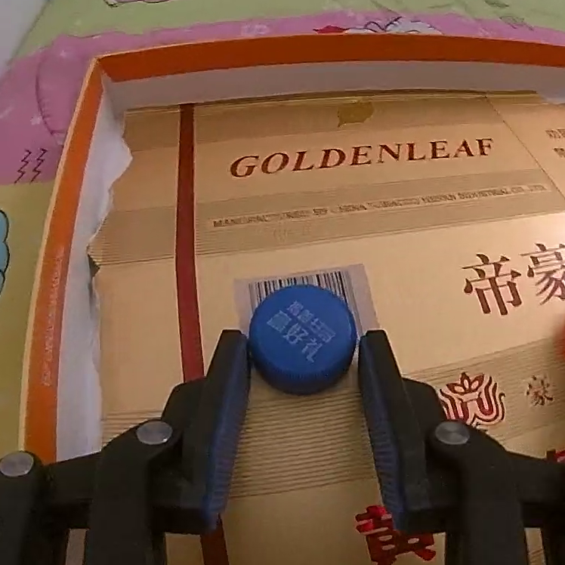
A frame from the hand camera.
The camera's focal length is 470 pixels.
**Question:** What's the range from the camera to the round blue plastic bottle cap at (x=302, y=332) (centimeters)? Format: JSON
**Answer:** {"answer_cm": 11.8}

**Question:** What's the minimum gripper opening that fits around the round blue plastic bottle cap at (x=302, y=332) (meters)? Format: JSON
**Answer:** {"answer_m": 0.029}

